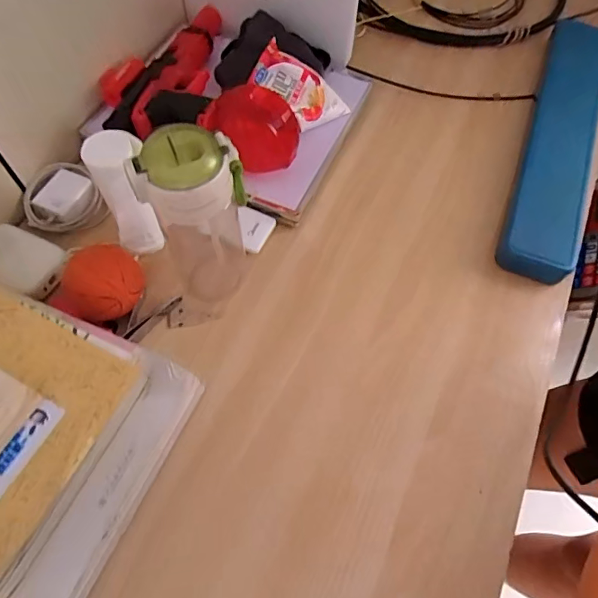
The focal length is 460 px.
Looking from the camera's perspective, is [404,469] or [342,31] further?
[342,31]

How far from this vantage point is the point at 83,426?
342 mm

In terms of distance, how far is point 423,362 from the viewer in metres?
0.475

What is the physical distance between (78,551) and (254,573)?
0.462ft

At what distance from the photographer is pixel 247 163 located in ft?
1.708

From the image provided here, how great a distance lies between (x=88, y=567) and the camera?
0.354m

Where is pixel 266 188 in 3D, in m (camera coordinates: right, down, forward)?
(-0.041, -0.138, 0.580)

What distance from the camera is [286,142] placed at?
51.5 centimetres

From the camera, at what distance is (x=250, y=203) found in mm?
535

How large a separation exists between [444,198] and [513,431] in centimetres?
29.3

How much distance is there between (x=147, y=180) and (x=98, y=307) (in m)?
0.153

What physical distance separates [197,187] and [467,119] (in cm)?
46.9

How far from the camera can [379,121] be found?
625mm

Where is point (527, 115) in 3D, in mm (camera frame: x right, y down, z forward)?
(318, -256, 647)

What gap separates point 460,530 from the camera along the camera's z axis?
407mm

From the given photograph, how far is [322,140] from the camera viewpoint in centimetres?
58.8

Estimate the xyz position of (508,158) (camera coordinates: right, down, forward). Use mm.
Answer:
(277, -187, 615)

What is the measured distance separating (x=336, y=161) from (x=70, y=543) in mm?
490

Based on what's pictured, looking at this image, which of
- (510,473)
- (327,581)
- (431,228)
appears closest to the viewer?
(327,581)

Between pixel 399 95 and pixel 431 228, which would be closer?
pixel 431 228

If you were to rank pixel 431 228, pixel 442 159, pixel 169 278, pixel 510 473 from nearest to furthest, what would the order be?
pixel 510 473, pixel 169 278, pixel 431 228, pixel 442 159

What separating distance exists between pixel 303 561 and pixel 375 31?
2.328 ft

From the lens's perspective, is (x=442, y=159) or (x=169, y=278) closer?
(x=169, y=278)
